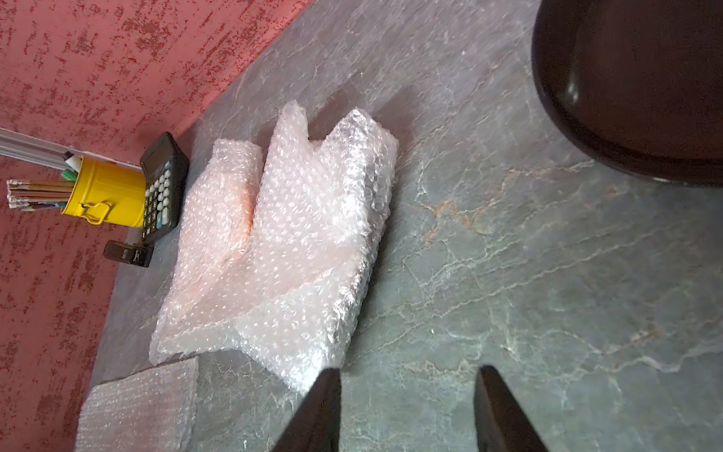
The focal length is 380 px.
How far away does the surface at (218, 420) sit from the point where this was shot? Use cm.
~37.9 centimetres
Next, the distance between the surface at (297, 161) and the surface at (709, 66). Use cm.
~24.9 centimetres
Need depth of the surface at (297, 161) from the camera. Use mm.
~295 millimetres
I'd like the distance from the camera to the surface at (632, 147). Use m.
~0.142 metres
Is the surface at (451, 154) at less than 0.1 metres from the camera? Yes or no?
no
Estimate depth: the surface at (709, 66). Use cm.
~13.4 centimetres
